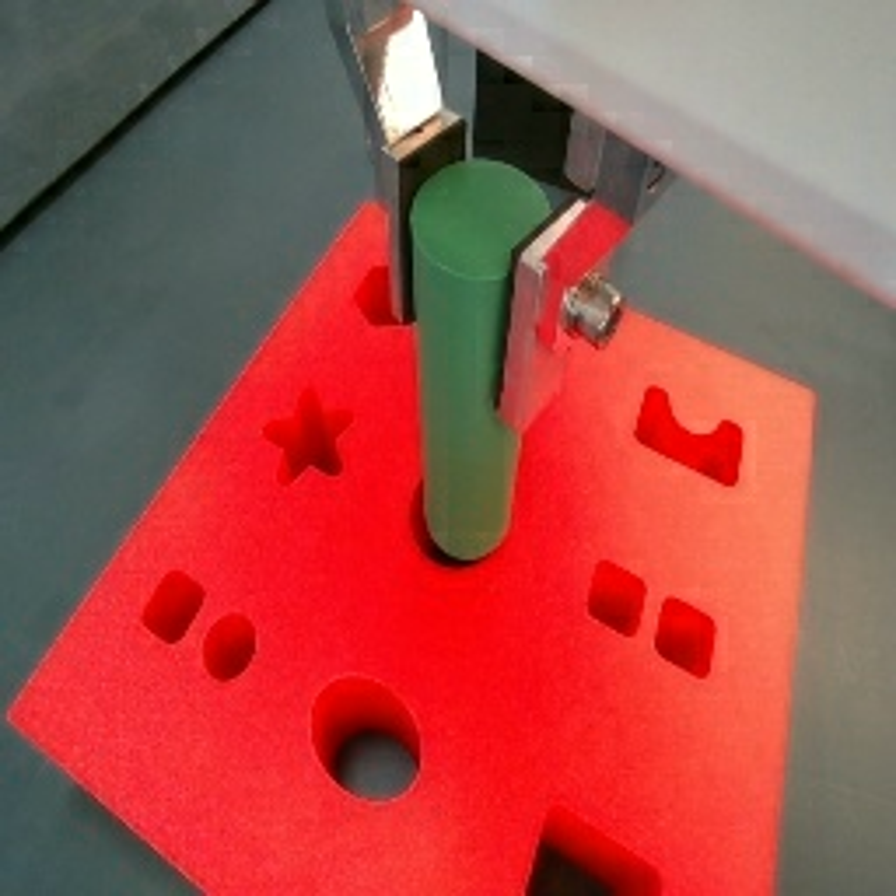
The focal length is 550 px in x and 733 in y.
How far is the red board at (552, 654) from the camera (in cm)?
18.6
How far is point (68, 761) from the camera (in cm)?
16.9
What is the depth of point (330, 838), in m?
0.160
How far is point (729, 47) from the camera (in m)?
0.065
